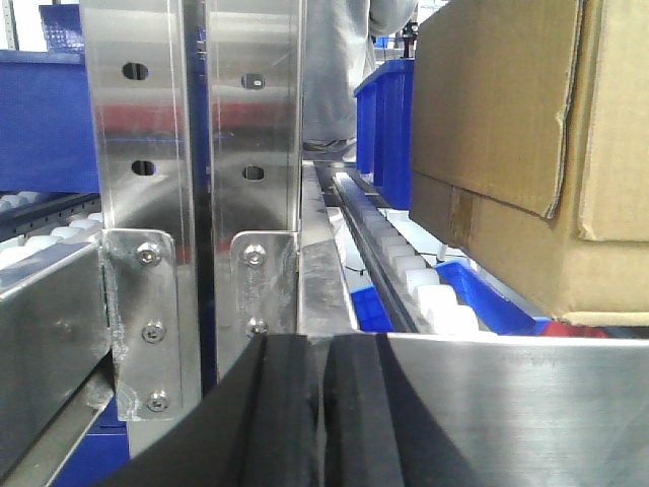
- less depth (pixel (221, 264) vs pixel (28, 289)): pixel (28, 289)
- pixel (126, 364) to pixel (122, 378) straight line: 0.010 m
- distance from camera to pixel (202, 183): 0.278 m
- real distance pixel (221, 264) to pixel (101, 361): 0.088 m
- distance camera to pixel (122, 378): 0.299 m
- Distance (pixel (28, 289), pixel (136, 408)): 0.119 m
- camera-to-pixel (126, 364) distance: 0.296 m
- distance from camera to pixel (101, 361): 0.290 m
